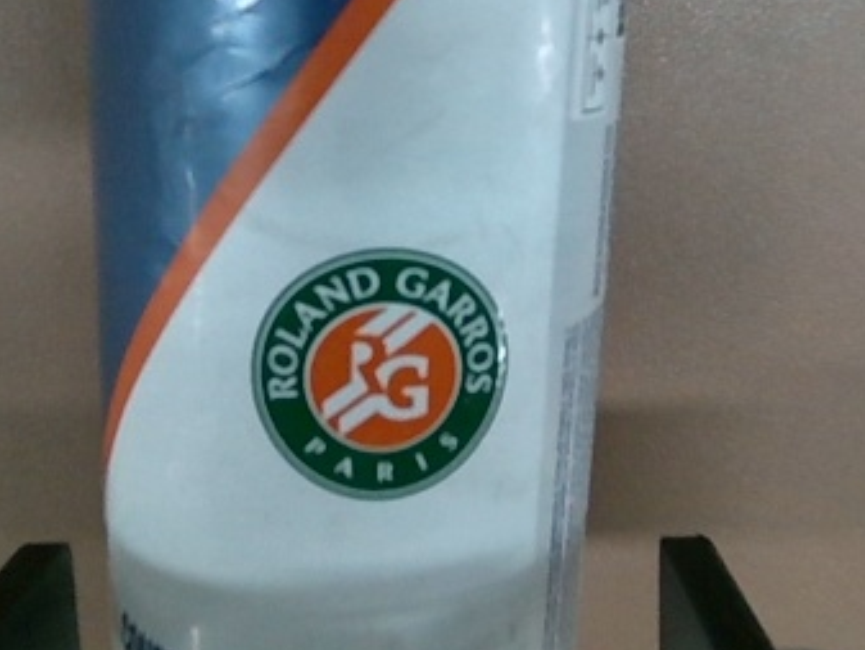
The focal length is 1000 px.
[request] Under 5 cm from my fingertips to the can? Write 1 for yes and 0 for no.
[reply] 0
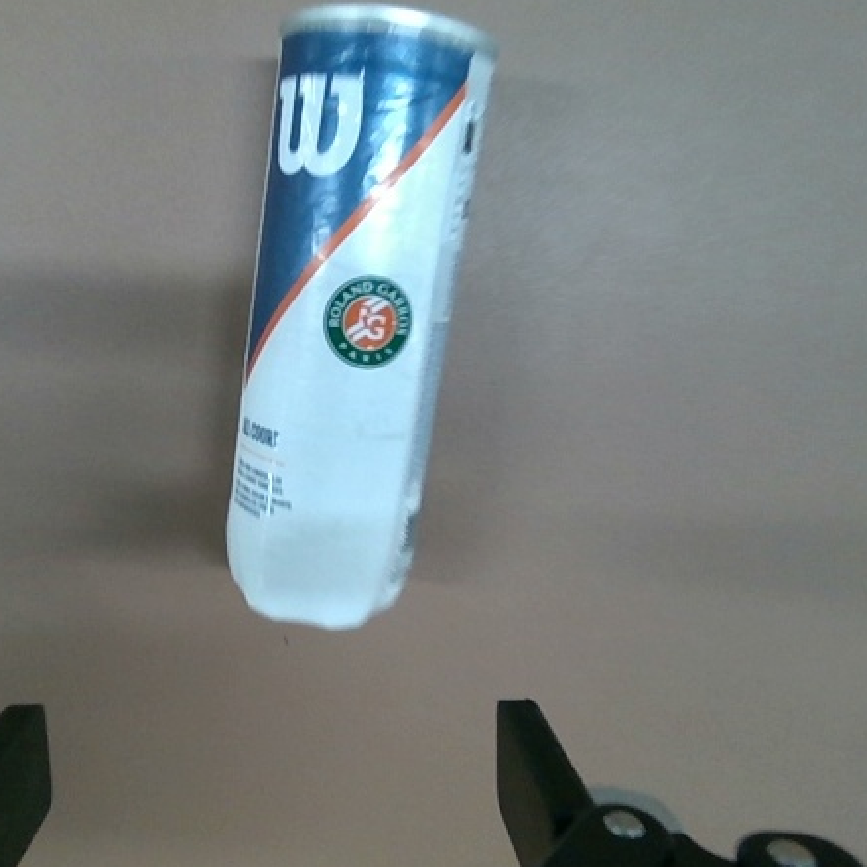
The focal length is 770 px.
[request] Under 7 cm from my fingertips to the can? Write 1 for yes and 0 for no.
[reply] 0
